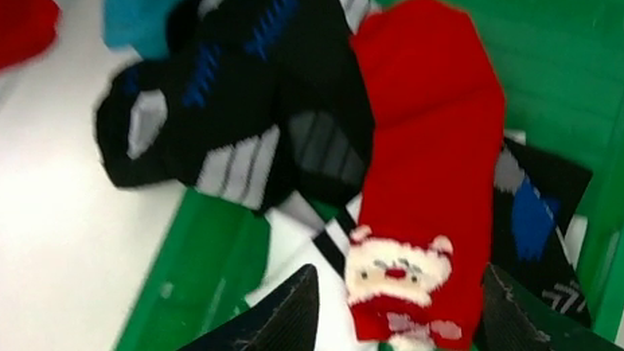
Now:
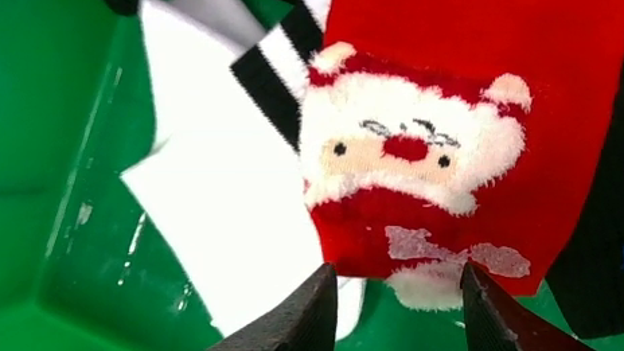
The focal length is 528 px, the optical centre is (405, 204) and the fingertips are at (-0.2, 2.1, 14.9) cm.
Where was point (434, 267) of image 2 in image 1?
[412, 333]
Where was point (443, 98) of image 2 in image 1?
[411, 248]
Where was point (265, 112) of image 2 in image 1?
[328, 261]
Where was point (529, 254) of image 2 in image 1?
[460, 325]
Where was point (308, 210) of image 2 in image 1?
[349, 307]
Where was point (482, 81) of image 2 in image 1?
[429, 239]
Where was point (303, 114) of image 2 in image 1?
[346, 261]
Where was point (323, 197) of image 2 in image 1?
[356, 299]
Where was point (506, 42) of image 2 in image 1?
[439, 221]
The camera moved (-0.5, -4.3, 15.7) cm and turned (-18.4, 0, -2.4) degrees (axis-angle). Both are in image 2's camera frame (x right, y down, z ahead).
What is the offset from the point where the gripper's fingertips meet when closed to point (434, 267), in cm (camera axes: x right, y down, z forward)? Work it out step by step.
Same point in image 1: (412, 333)
Lens distortion: small
Corrected for the turn = (412, 333) rotated by (18.4, 0, 2.4) degrees = (410, 161)
Shift in y = 161 − 267 = -106 px
Pixels from centre = 161 − 204 = -43 px
Depth = (focal length × move down − pixels from centre × move ahead) / shift = (528 × (-4.3) − (-43) × 15.7) / (-106) = (-2270.4 − (-675.1)) / (-106) = -1595.3 / (-106) = 15.0 cm
Right of the camera = (x − centre x) × depth / focal length = (434 − 405) × 15.0 / 528 = 0.8 cm
Down from the camera = (y − centre y) × depth / focal length = (267 − 204) × 15.0 / 528 = 1.8 cm
From the fingertips = (right, down, depth) − fingertips = (0.8, 1.8, 15.0) − (-0.2, 2.1, 14.9) = (1.0, -0.3, 0.1) cm
Between the fingers? yes
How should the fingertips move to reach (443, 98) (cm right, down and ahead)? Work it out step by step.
Same point in image 1: (411, 248)
Lens distortion: small
Corrected for the turn = (411, 248) rotated by (18.4, 0, 2.4) degrees = (413, 76)
Shift in x = 413 − 443 = -30 px
Pixels from centre = 413 − 405 = 8 px
Depth = (focal length × move right − pixels from centre × move ahead) / shift = (528 × (-0.5) − 8 × 15.7) / (-30) = (-264 − 125.6) / (-30) = -389.6 / (-30) = 13.0 cm
Right of the camera = (x − centre x) × depth / focal length = (443 − 405) × 13.0 / 528 = 0.9 cm
Down from the camera = (y − centre y) × depth / focal length = (98 − 204) × 13.0 / 528 = -2.6 cm
From the fingertips = (right, down, depth) − fingertips = (0.9, -2.6, 13.0) − (-0.2, 2.1, 14.9) = (1.1, -4.7, -1.9) cm
Between the fingers? no
